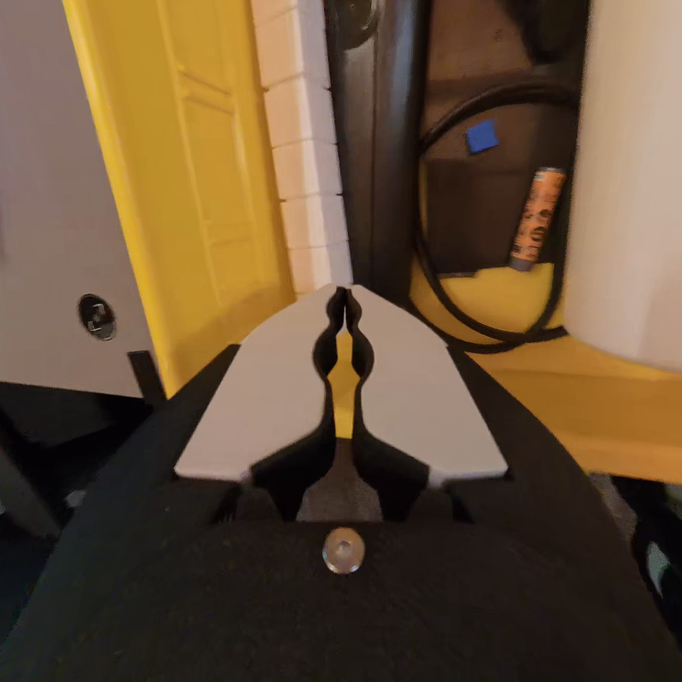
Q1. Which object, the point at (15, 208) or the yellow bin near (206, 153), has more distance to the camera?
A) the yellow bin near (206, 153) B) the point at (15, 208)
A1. B)

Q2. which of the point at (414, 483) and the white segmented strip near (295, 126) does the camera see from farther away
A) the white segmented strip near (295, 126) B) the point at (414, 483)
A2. A)

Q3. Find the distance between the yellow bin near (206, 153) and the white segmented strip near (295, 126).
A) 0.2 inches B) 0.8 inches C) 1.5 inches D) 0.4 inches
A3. C)

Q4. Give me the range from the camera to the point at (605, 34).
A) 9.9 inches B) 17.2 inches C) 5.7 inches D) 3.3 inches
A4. D)

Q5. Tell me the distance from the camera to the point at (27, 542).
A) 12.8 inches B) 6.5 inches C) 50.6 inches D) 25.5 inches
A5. D)

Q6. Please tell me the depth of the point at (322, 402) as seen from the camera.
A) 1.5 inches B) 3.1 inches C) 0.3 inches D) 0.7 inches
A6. B)

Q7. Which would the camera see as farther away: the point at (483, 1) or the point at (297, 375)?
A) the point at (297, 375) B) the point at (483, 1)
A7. B)

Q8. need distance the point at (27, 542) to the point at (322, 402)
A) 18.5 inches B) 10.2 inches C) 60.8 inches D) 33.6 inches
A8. D)

